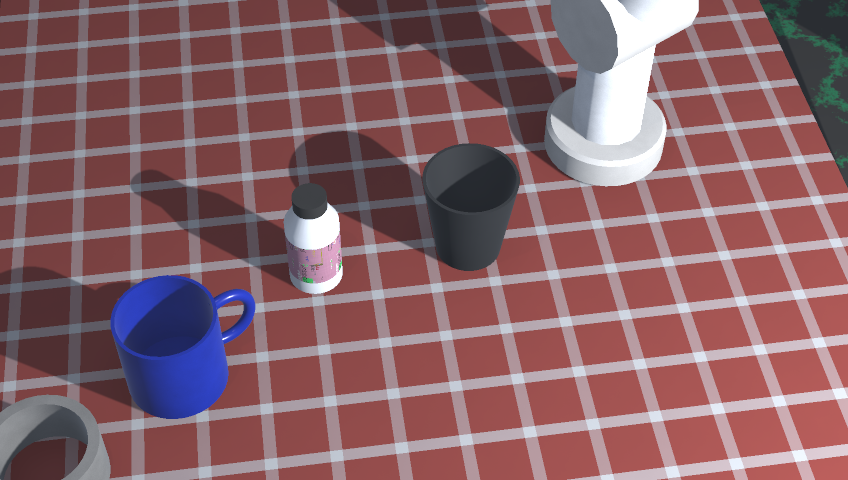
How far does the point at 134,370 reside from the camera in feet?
3.505

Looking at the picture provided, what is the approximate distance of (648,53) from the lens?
3.912ft

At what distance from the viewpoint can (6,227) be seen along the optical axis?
4.085 feet

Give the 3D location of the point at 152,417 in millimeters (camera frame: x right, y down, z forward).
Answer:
(-226, 148, 1112)

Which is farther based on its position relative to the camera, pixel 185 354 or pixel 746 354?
pixel 746 354

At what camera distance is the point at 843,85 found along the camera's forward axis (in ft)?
7.985

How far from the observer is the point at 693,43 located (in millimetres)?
1413

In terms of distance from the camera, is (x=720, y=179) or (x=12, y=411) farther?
(x=720, y=179)

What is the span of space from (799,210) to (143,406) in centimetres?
62.9

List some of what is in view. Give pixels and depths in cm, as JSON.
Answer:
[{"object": "cup", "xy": [470, 190], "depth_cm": 122.2}]

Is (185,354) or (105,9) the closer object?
(185,354)

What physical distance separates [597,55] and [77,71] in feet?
1.816

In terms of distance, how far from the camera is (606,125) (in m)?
1.248

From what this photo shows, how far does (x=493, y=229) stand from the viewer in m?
1.164

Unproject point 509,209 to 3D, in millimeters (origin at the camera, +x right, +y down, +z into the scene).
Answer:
(74, -26, 1159)

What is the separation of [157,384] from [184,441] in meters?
0.058

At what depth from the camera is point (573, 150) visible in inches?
49.74

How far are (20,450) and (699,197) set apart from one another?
2.145 ft
